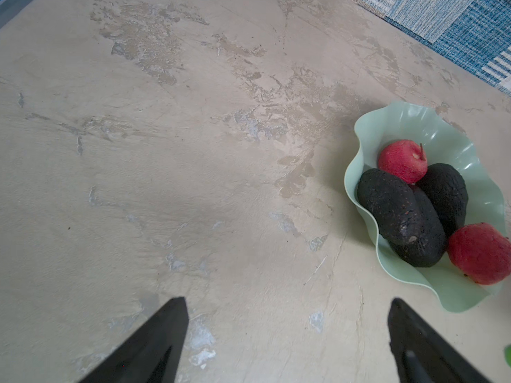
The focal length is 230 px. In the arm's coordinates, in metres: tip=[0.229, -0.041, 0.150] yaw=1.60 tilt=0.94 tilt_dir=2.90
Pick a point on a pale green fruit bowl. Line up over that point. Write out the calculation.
Pale green fruit bowl: pixel (404, 120)
Going straight down, the gripper lands at: (233, 304)
Gap right in the image ≈ 0.198 m
Gap up in the image ≈ 0.200 m
Image right, in the arm's axes = (cos(yaw), sin(yaw)) = (cos(1.60), sin(1.60)) = (-0.029, 1.000)
Image up, in the arm's axes = (-sin(yaw), cos(yaw)) = (-1.000, -0.029)
Move = gap right · image right + gap up · image up = 0.198 · (-0.029, 1.000) + 0.200 · (-1.000, -0.029) = (-0.206, 0.192) m
New position = tip + move = (0.229, -0.041) + (-0.206, 0.192) = (0.023, 0.151) m
Distance to move = √((-0.206)² + 0.192²) = 0.282 m
Lined up to begin with (within 0.02 m)? 0.282 ≥ 0.02, so no
